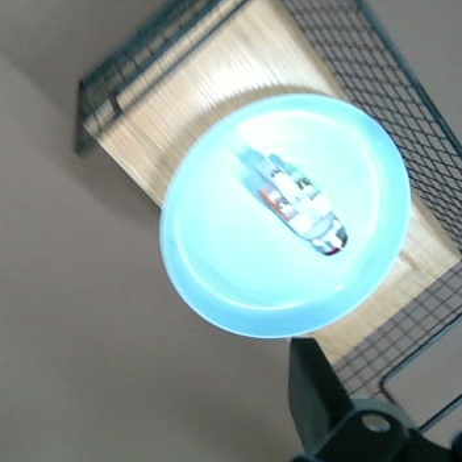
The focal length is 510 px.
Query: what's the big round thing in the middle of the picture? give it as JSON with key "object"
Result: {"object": "plate"}
Query: Please say whether the plate at column 207, row 287 lies to the right of the robot's hand.
Result: Yes.
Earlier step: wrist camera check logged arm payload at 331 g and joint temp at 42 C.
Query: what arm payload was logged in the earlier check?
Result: 331 g
Query: Shift the hand to face the toy car at column 299, row 204: how much over and up or down (centimeters)? No need to be exact.
Result: 9 centimeters right, 3 centimeters up.
Query: distance camera the toy car at column 299, row 204
Give it in centimeters. No need to be exact.
Result: Around 34 centimeters.
Query: how far is the plate at column 207, row 287 in front of gripper along the direction its pointing
Give it in centimeters. No need to be exact.
Result: Around 22 centimeters.
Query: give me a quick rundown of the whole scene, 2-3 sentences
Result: A light blue plate with a small multicoloured toy, which looks like a car, sits on a light wooden board with dark wire mesh around it. The surface on the left is plain grey. Part of a black gripper shows at the bottom right.
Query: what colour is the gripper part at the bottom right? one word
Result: Black
